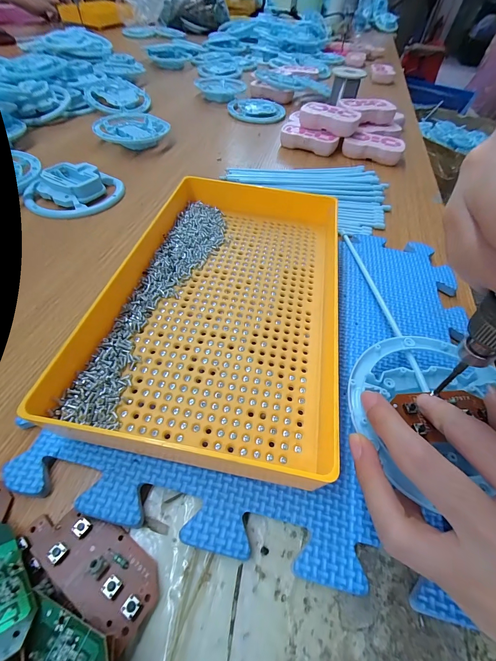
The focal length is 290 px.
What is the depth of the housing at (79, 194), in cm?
31.6
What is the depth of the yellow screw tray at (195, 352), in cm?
21.9
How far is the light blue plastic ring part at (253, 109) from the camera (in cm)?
53.2
